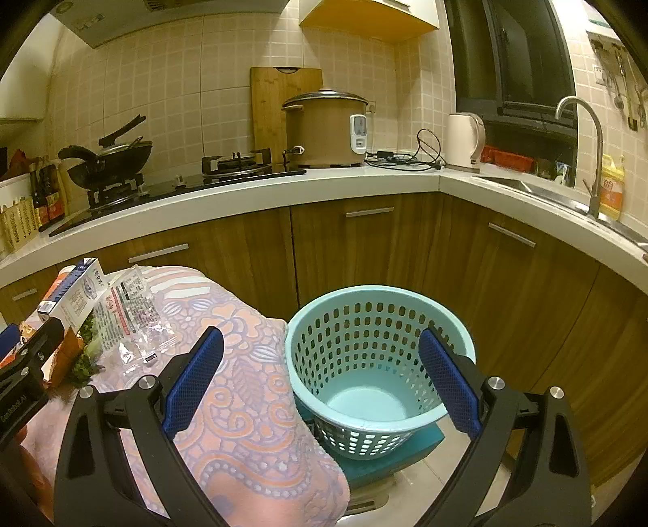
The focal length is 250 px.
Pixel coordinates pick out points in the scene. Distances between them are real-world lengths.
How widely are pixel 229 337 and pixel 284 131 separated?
0.890m

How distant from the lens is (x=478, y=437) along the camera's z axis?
45 millimetres

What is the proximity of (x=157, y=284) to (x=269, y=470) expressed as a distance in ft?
1.043

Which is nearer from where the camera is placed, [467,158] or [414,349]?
[414,349]

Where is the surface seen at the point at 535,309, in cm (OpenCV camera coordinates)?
(50.4, 10.9, 42.6)

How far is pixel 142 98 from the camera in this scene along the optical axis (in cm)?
62.6

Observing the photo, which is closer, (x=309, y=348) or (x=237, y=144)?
(x=309, y=348)

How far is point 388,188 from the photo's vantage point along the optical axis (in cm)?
58.5

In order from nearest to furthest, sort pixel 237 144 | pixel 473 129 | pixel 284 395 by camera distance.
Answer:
1. pixel 284 395
2. pixel 473 129
3. pixel 237 144

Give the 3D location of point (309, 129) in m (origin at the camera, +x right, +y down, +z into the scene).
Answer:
(-0.041, -0.385, 0.638)

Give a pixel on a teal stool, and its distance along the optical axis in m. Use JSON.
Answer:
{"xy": [405, 453], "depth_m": 0.350}

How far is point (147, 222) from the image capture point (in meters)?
0.387

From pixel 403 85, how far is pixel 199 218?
3.857ft

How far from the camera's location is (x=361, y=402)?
1.465 ft

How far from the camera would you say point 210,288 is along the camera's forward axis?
13.25 inches

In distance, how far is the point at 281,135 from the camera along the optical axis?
89.9 centimetres

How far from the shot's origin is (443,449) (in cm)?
47.6

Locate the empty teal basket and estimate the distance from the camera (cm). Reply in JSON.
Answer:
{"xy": [376, 377], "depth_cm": 48.2}

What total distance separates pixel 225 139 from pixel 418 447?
1.154m
